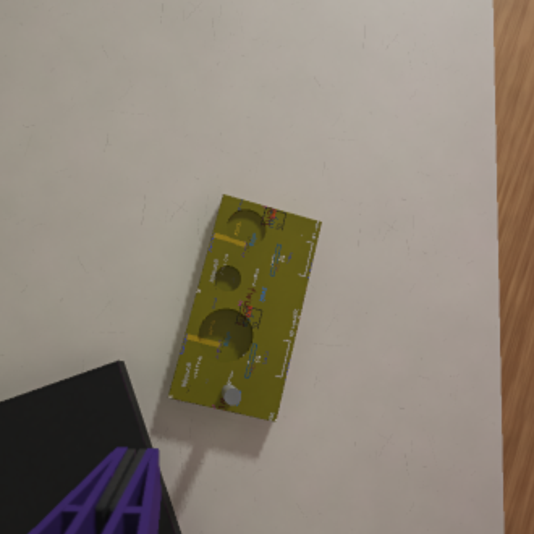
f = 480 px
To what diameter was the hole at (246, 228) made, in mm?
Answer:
30 millimetres.
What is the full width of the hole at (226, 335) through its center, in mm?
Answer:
40 millimetres.
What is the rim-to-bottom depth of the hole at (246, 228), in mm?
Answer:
3 millimetres.
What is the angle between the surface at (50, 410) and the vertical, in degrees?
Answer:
90°.
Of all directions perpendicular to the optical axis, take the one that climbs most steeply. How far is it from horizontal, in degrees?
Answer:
13°.
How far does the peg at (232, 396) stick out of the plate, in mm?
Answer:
54 millimetres.
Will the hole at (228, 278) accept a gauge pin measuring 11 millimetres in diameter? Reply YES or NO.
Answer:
YES.
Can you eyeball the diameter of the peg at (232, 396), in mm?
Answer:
10 millimetres.
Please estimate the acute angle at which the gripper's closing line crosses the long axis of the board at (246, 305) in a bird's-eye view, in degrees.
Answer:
78°.
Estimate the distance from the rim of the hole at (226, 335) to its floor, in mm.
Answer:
10 millimetres.
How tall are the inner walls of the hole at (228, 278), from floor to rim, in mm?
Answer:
6 millimetres.
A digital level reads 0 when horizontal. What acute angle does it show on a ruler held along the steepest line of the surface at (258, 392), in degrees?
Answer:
0°.
